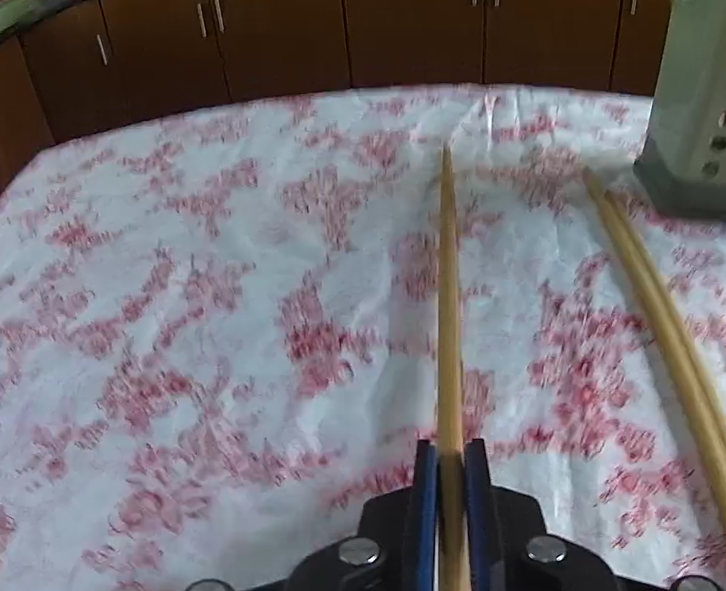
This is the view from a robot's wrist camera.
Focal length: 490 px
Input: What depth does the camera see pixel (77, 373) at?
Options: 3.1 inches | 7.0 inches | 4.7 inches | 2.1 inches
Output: 7.0 inches
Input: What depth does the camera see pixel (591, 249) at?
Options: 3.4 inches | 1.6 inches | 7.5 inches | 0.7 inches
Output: 7.5 inches
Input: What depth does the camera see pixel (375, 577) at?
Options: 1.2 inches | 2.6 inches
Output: 2.6 inches
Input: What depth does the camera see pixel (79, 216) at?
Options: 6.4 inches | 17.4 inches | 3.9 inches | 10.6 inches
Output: 10.6 inches
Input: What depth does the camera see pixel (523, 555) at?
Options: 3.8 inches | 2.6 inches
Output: 2.6 inches
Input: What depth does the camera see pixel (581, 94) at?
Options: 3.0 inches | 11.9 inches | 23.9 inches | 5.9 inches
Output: 11.9 inches
